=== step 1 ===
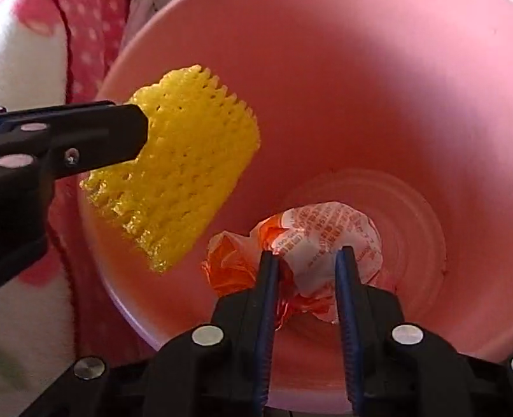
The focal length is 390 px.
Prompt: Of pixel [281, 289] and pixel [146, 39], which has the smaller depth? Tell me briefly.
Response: Pixel [281, 289] is closer to the camera.

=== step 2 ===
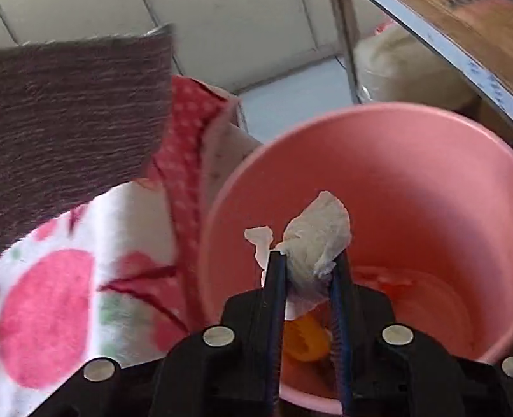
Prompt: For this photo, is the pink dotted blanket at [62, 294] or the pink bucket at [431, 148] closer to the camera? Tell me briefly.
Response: The pink dotted blanket is closer to the camera.

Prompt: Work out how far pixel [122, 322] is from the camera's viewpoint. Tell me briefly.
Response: I'd estimate 19.8cm.

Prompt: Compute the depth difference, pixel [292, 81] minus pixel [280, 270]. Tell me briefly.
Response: Depth difference is 102.1cm.

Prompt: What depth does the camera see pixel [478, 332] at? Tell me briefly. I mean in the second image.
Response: I'd say 34.0cm.

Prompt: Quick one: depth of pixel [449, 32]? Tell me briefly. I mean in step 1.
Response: Estimated at 18.7cm.

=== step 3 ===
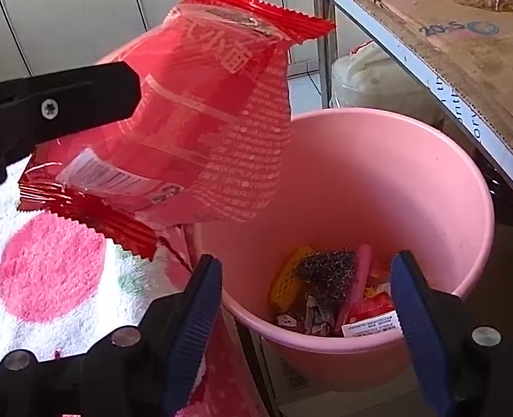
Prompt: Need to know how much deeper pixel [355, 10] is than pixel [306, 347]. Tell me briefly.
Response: By about 21.2cm.

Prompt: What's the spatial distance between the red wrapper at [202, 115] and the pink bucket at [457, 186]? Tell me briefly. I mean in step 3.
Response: Roughly 24.9cm.

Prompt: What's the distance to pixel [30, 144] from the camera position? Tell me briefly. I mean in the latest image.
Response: The camera is 8.8cm from pixel [30, 144].

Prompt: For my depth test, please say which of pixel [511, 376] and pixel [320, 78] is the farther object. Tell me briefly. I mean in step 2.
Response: Pixel [320, 78] is the farther one.

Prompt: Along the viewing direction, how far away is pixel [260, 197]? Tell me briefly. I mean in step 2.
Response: Depth: 30.4cm.

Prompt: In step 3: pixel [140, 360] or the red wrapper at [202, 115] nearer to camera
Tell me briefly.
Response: It looks like pixel [140, 360] is nearer.

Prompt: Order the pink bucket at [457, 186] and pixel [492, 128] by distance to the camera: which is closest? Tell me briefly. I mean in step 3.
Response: Pixel [492, 128] is nearer the lens.

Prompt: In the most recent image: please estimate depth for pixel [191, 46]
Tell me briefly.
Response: Maybe 13.0cm.

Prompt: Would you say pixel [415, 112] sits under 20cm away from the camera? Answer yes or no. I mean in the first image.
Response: no

